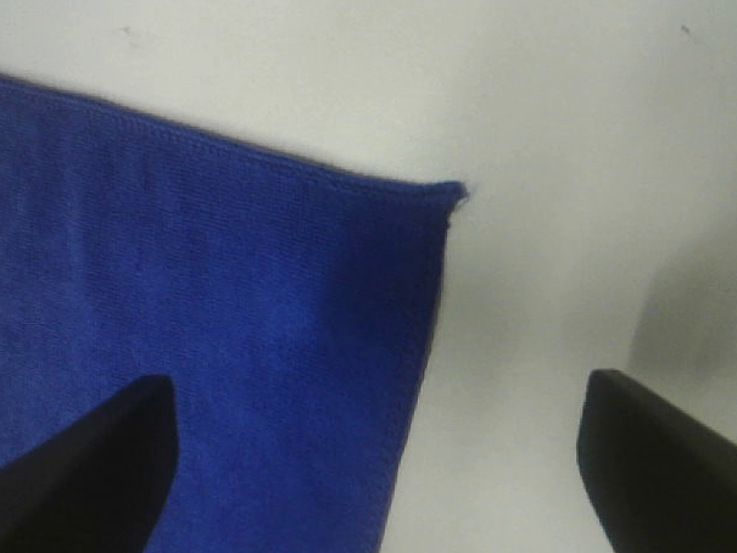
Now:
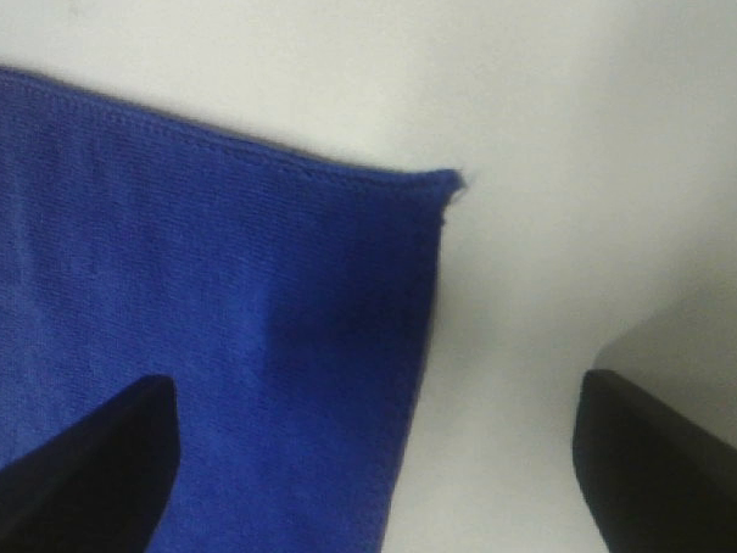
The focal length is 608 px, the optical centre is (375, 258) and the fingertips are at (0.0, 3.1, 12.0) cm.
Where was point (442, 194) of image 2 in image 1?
[448, 202]
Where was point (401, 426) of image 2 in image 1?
[408, 402]
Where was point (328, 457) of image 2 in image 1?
[343, 430]
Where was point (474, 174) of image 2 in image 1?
[476, 186]
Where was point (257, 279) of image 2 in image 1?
[286, 275]
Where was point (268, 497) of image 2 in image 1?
[289, 468]
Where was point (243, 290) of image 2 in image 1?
[272, 284]
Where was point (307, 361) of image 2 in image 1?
[327, 346]
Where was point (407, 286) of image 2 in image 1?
[416, 281]
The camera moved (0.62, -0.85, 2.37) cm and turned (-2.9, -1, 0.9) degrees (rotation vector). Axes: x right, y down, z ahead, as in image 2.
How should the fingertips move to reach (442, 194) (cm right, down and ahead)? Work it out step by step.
In image 1: (448, 202)
Lens distortion: small
Without the rotation = (448, 202) rotated by (2.9, 1, -0.9) degrees = (458, 169)
Shift in y = 169 − 194 = -25 px
Pixels from centre = 169 − 258 = -89 px
Depth = (focal length × move down − pixels from centre × move ahead) / shift = (608 × (-0.85) − (-89) × 2.37) / (-25) = (-516.8 − (-210.93)) / (-25) = -305.87 / (-25) = 12.2 cm
Right of the camera = (x − centre x) × depth / focal length = (442 − 375) × 12.2 / 608 = 1.3 cm
Down from the camera = (y − centre y) × depth / focal length = (194 − 258) × 12.2 / 608 = -1.3 cm
Offset = (right, down, depth) − fingertips = (1.3, -1.3, 12.2) − (0.0, 3.1, 12.0) = (1.3, -4.4, 0.2) cm
Is that point where the fingertips would close? no
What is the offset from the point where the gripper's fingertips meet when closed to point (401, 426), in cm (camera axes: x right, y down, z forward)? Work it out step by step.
In image 1: (408, 402)
Lens distortion: small
Without the rotation = (408, 402) rotated by (2.9, 1, -0.9) degrees = (420, 369)
Shift in y = 369 − 426 = -57 px
Pixels from centre = 369 − 258 = 111 px
Depth = (focal length × move down − pixels from centre × move ahead) / shift = (608 × (-0.85) − 111 × 2.37) / (-57) = (-516.8 − 263.07) / (-57) = -779.87 / (-57) = 13.7 cm
Right of the camera = (x − centre x) × depth / focal length = (401 − 375) × 13.7 / 608 = 0.6 cm
Down from the camera = (y − centre y) × depth / focal length = (426 − 258) × 13.7 / 608 = 3.8 cm
Offset = (right, down, depth) − fingertips = (0.6, 3.8, 13.7) − (0.0, 3.1, 12.0) = (0.6, 0.7, 1.7) cm
Is that point where the fingertips would close? maybe
